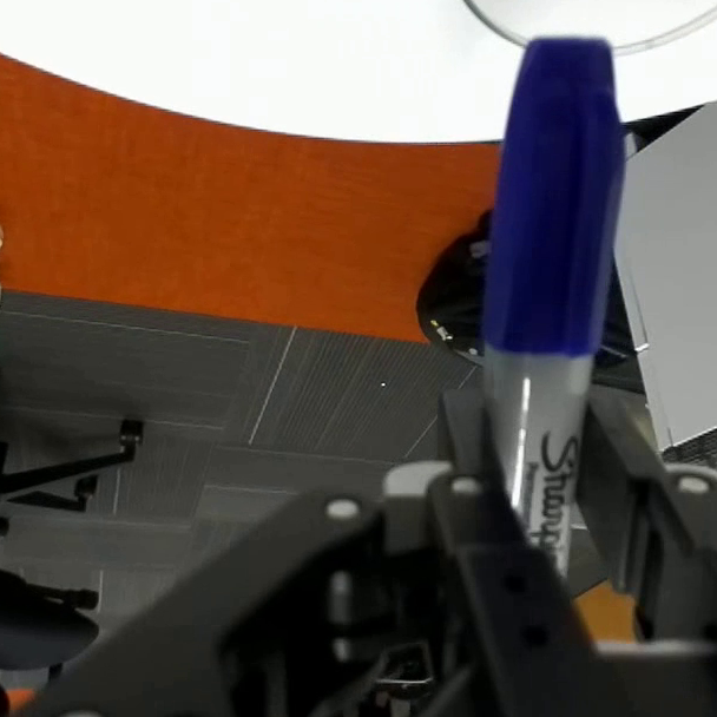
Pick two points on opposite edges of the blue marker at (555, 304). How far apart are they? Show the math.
Physical span ≈ 1.9 cm
Edge pixels: (485, 295), (607, 311)
Span in the image = √((607 − 485)² + (311 − 295)²) = 123 px
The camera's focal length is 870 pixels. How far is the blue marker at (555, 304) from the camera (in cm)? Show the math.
Distance from the camera = focal length × physical span / span in the image = 870 × 1.9 / 123 = 13.4 cm
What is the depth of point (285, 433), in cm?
243.7
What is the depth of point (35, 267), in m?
1.680
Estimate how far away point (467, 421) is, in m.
0.152
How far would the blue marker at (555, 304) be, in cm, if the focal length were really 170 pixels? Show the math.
Distance from the camera = focal length × physical span / span in the image = 170 × 1.9 / 123 = 2.6 cm
